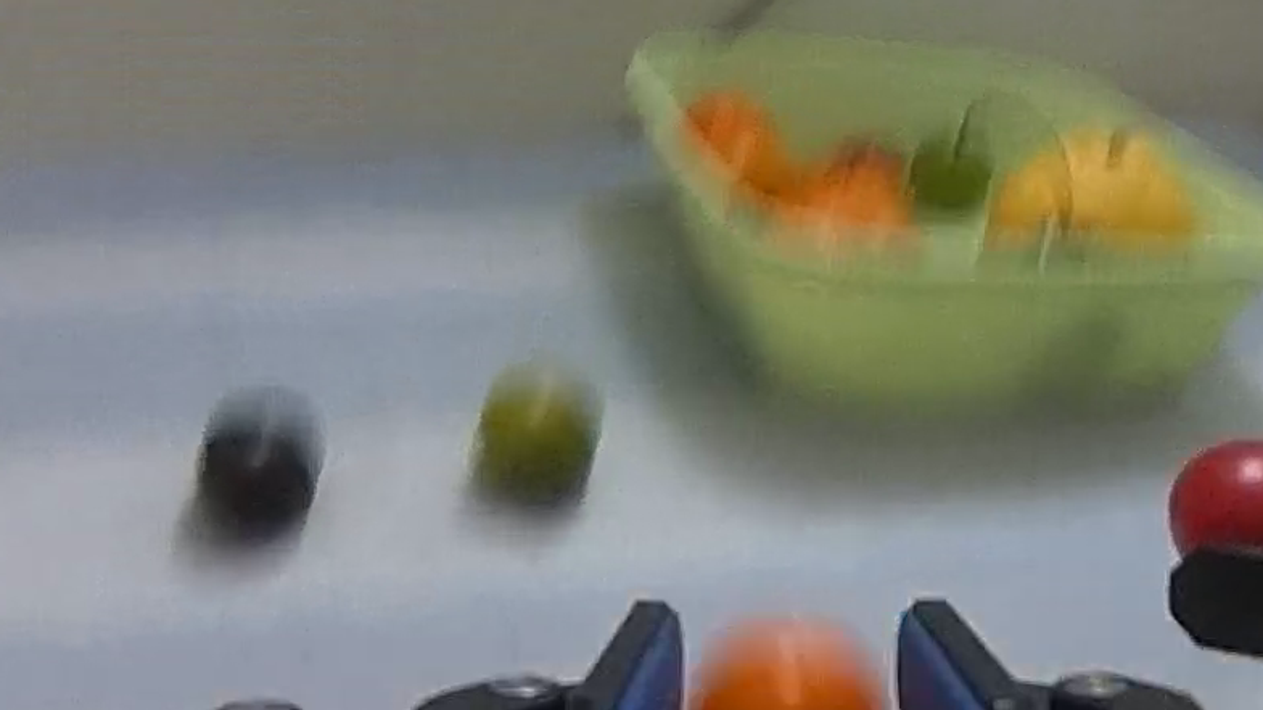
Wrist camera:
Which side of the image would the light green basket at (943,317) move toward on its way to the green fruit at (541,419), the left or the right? left
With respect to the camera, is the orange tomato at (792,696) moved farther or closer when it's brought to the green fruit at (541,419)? farther
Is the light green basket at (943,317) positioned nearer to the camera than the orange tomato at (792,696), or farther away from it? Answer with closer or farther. farther
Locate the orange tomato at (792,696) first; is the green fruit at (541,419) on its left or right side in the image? left
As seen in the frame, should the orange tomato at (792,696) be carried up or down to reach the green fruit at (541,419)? up
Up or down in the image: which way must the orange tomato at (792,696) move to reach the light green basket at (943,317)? up
